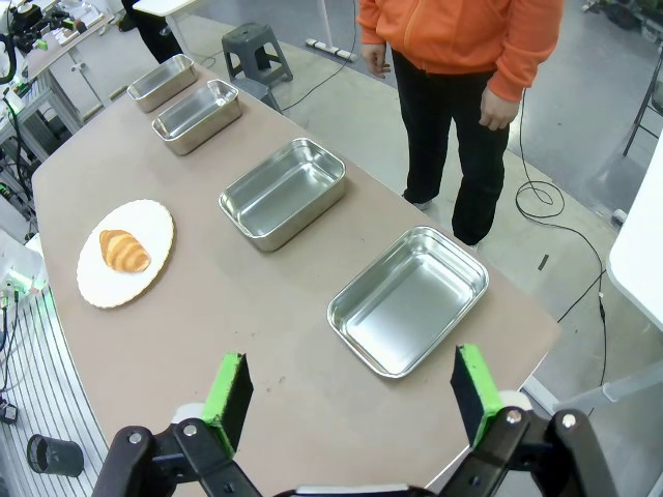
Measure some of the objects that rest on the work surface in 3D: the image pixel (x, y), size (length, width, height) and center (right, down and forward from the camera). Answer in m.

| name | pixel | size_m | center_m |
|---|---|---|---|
| silver metal tray | [393, 315] | [0.180, 0.122, 0.043] | [0.097, 0.065, 0.458] |
| silver metal tray | [288, 191] | [0.184, 0.139, 0.051] | [-0.069, -0.086, 0.577] |

